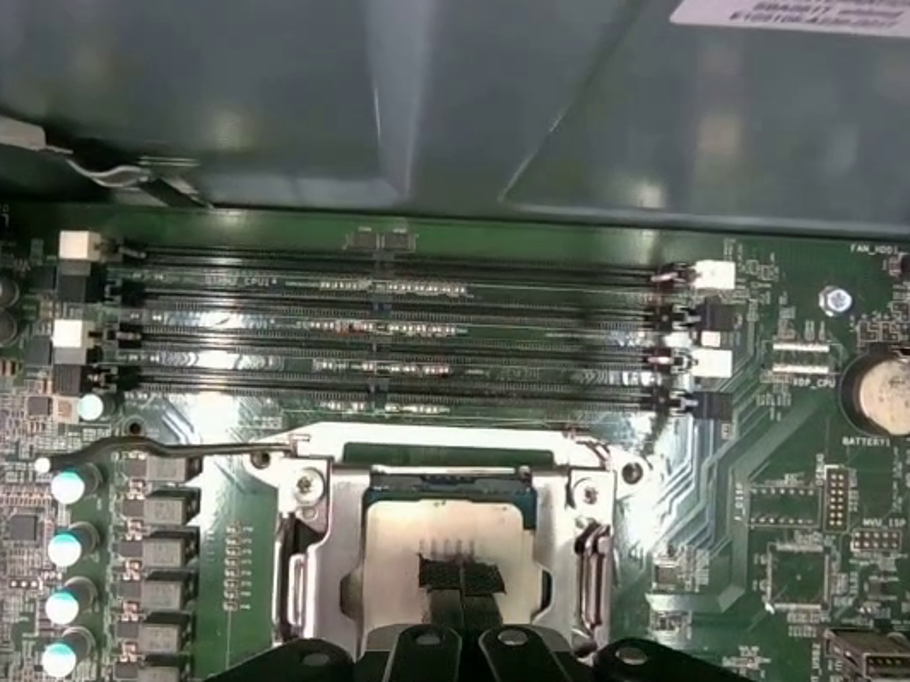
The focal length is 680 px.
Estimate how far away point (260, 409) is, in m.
0.174
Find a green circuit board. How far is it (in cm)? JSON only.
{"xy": [760, 476], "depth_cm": 17.7}
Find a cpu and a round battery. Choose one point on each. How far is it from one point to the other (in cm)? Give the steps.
Cpu: at (402, 537), depth ~ 16.5 cm
Round battery: at (888, 392), depth ~ 17.2 cm
Gap across the image ~ 12.9 cm
Depth gap = 17.2 - 16.5 = 0.7 cm
Distance = sqrt(gap across the image**2 + depth gap**2) = sqrt(12.9**2 + 0.7**2) = 12.9 cm
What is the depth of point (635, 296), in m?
0.174
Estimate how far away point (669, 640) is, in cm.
17.6
